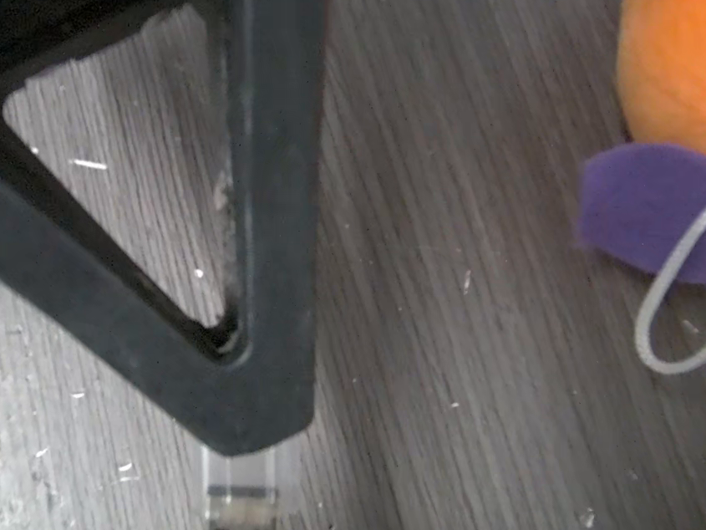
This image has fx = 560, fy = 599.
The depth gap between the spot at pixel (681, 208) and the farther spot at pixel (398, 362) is 25 mm.
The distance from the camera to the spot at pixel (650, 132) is 132 mm.
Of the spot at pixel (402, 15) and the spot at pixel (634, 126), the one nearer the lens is the spot at pixel (634, 126).
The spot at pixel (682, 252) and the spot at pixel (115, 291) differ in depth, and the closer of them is the spot at pixel (115, 291).
